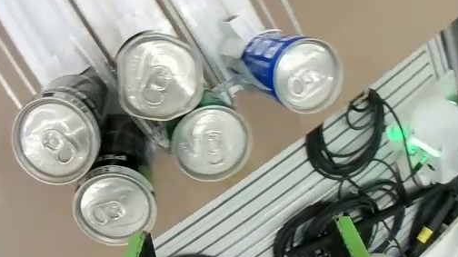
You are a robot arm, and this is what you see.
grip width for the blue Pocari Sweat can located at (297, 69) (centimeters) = 4.7
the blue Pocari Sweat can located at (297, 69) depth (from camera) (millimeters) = 211
